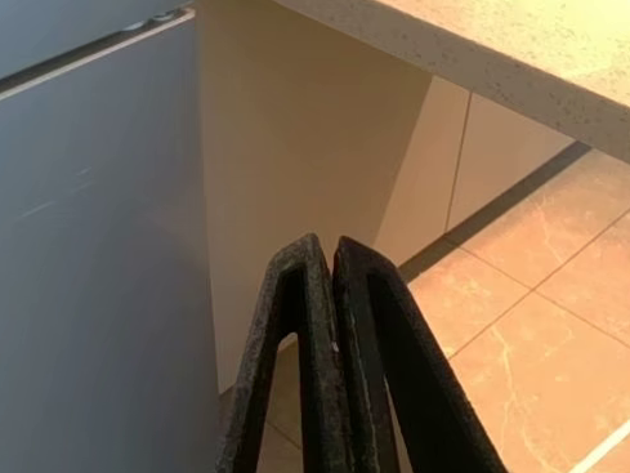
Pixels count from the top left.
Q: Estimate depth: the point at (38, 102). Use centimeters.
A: 73 centimetres
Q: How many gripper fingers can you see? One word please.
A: Two
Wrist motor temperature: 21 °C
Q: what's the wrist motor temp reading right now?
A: 21 °C
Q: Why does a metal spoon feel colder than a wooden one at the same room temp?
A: Metal conducts heat away from your hand faster than wood does.
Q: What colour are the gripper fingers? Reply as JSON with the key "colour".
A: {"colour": "black"}
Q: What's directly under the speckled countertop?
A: Pale cabinet panels
